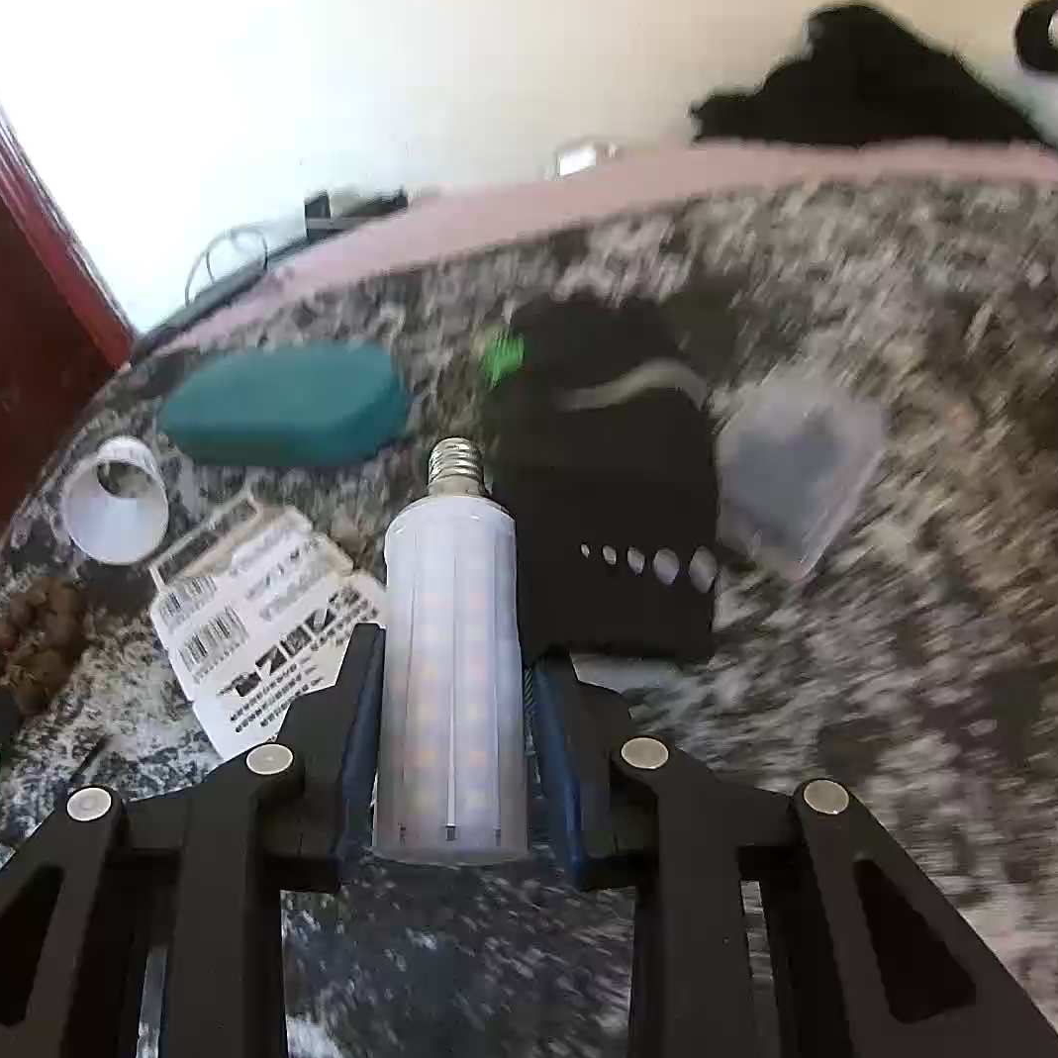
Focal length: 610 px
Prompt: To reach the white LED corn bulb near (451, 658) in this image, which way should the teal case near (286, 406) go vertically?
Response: down

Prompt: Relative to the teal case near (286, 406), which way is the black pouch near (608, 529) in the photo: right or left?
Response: right

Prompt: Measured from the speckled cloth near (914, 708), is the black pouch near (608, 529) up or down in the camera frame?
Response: up

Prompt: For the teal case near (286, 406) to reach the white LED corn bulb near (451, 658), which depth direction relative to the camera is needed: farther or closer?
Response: closer

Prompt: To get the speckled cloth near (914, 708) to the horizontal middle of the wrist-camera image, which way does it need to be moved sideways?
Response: left

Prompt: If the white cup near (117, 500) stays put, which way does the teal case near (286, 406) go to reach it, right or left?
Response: left

